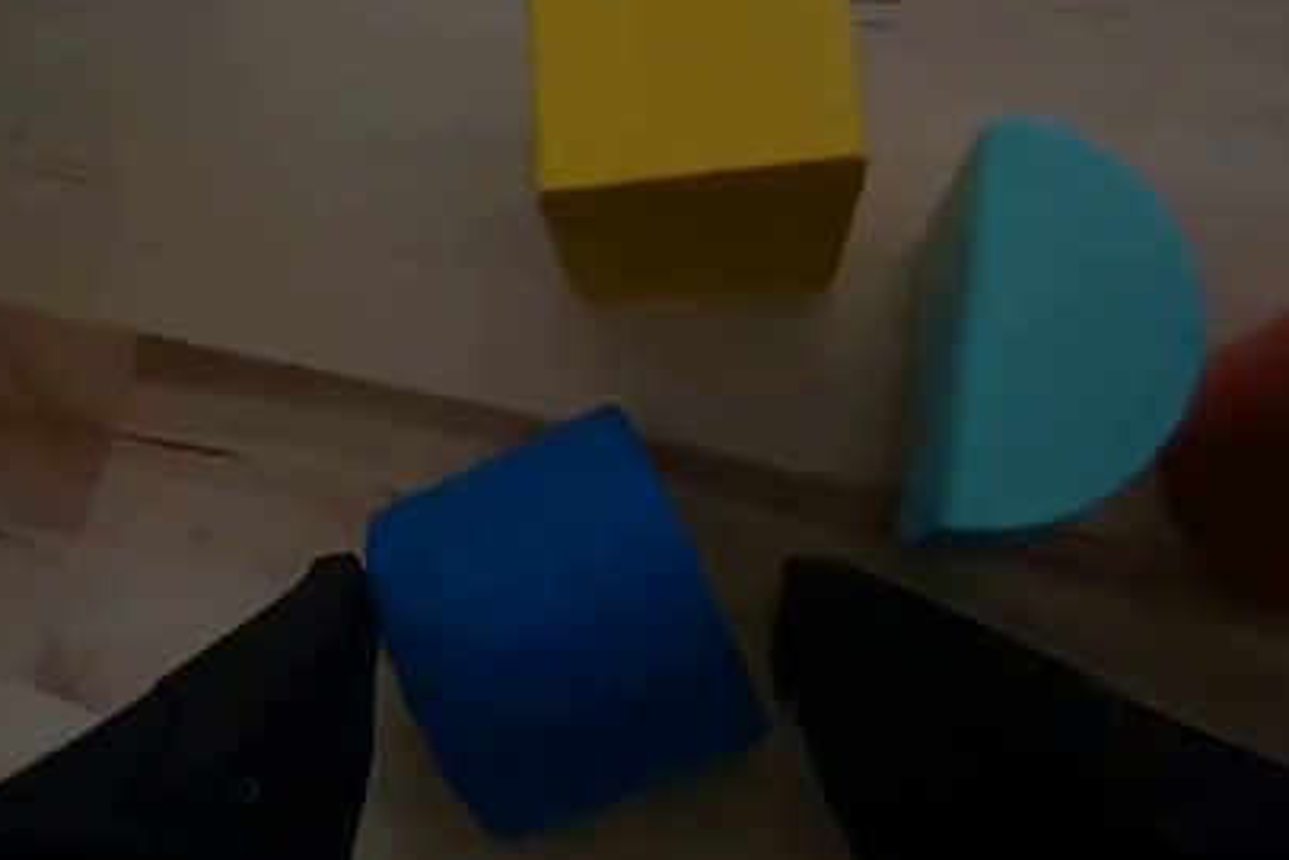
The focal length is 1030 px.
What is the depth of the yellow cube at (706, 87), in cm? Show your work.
True size ≈ 2.7 cm
Endpoints: (533, 99), (857, 77)
Size in the image = √((857 - 533)² + (99 - 77)²) = 325 px
Distance from the camera = focal length × true size / size in the image = 1030 × 2.7 / 325 = 8.6 cm
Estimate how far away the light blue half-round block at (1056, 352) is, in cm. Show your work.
True size ≈ 3.2 cm
Endpoints: (1045, 526), (1071, 129)
Size in the image = √((1071 - 1045)² + (526 - 129)²) = 398 px
Distance from the camera = focal length × true size / size in the image = 1030 × 3.2 / 398 = 8.3 cm
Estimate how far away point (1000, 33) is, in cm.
11.4
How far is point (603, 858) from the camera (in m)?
0.107
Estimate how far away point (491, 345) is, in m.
0.120
